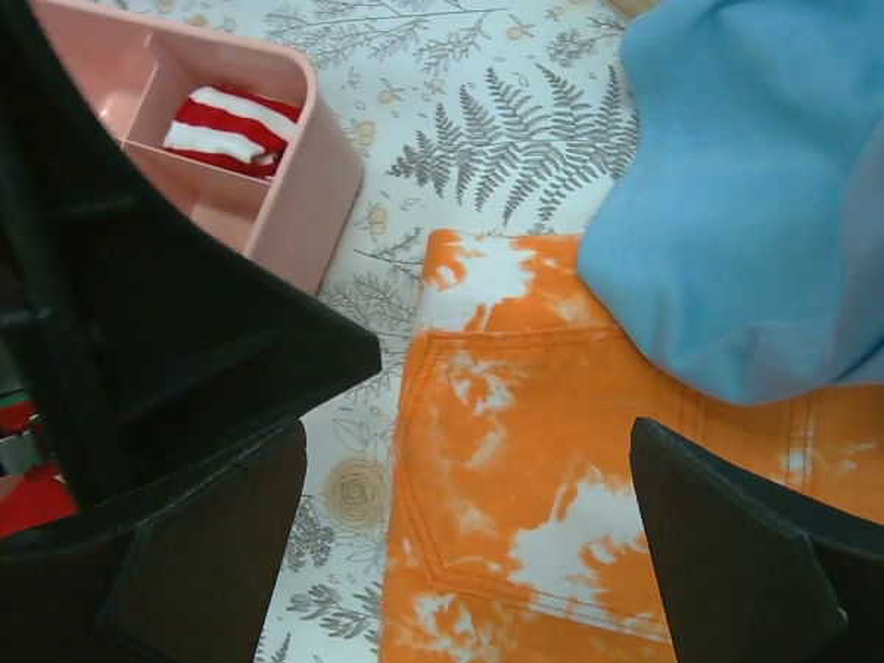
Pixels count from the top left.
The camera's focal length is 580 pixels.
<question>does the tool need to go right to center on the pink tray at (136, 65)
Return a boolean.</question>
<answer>False</answer>
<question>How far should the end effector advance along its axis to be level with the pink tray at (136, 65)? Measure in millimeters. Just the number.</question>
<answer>290</answer>
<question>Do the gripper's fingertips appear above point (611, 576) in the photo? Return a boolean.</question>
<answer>True</answer>
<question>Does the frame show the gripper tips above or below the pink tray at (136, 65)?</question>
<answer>Below</answer>
